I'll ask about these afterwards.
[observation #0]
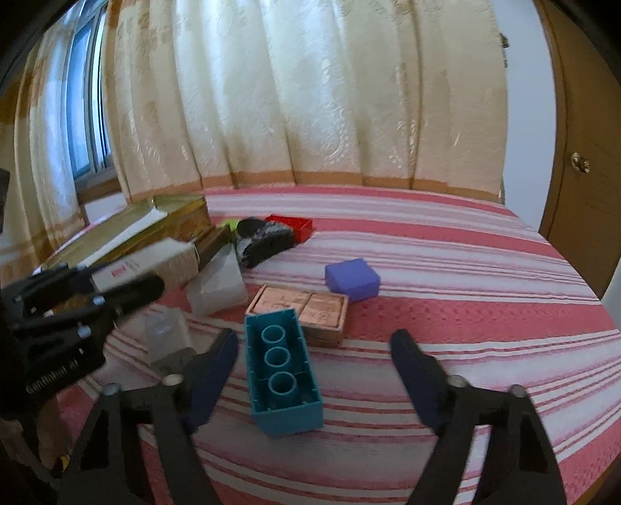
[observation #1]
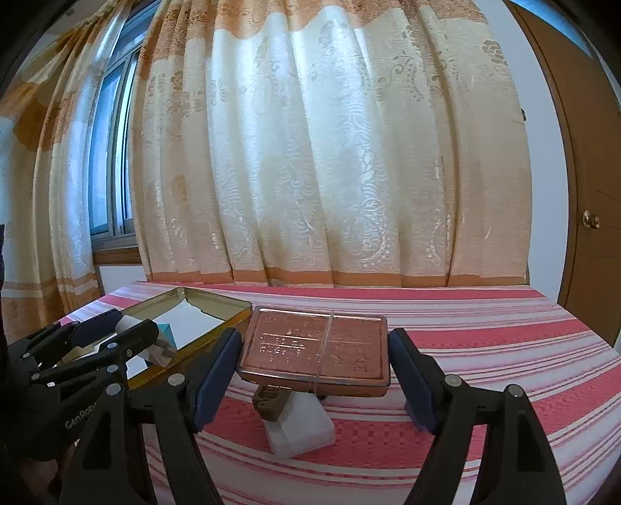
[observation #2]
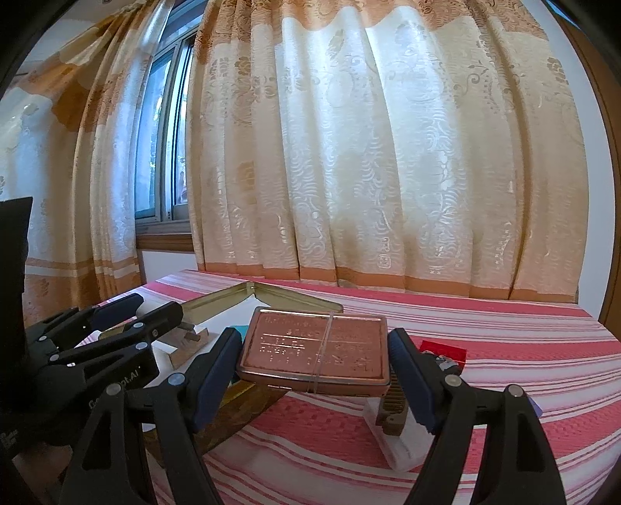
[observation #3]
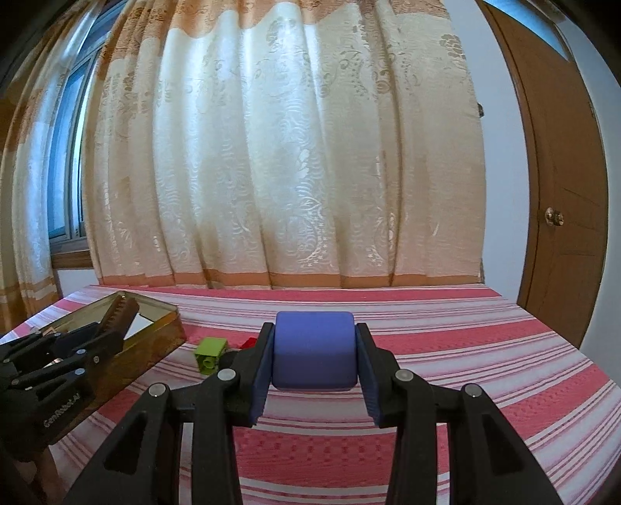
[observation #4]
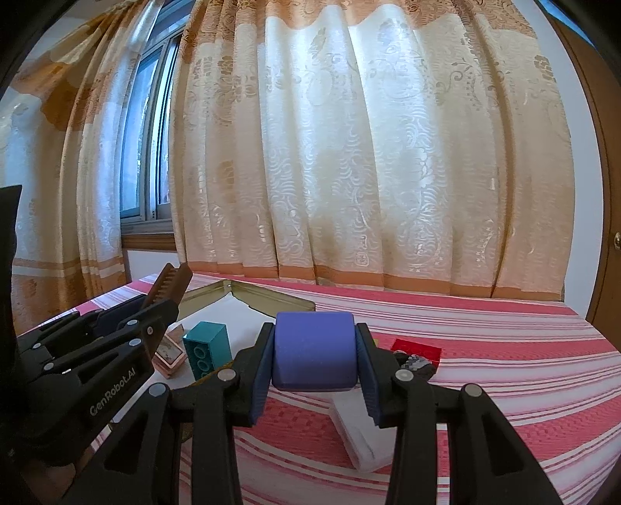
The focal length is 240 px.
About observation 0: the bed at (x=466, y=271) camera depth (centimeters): 23.3
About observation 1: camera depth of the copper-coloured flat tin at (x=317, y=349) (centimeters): 11.0
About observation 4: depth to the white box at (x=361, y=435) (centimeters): 14.8
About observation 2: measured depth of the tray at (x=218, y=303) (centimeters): 37.0
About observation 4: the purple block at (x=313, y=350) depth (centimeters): 10.3
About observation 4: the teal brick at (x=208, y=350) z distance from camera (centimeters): 19.7
